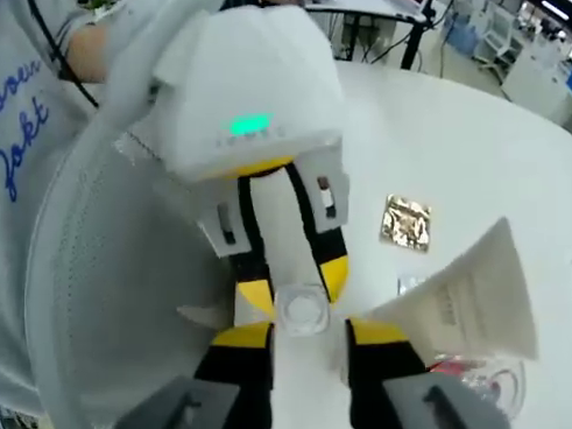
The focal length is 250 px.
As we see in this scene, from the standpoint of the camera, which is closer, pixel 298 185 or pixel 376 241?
pixel 298 185

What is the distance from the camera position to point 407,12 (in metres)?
0.341

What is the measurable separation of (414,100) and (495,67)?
313.2 cm

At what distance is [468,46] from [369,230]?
337.8cm

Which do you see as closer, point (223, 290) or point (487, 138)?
point (223, 290)

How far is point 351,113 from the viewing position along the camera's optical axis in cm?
36.0

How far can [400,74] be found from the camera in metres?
0.429

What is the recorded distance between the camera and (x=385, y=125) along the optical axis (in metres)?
0.348

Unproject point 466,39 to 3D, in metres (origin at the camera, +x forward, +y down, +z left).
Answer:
(1.799, -2.204, -2.156)

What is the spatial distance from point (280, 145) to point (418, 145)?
1.139 ft

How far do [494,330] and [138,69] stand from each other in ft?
0.502

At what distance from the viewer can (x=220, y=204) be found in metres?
0.136

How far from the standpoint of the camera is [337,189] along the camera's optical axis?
143 millimetres

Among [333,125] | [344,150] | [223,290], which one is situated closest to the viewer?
[333,125]

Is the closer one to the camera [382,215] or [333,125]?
[333,125]

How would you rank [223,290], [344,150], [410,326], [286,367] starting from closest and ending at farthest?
[410,326], [286,367], [223,290], [344,150]

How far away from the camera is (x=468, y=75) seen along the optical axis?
69.11 inches

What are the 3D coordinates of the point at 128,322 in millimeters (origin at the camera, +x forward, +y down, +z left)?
(201, 112, 169)

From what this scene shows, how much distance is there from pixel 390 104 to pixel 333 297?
362 millimetres

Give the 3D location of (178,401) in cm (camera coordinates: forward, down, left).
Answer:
(4.9, 5.2, 3.2)

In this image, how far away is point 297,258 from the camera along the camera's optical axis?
0.843 feet

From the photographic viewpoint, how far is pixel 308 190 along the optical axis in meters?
0.141

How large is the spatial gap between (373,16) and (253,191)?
0.449 metres
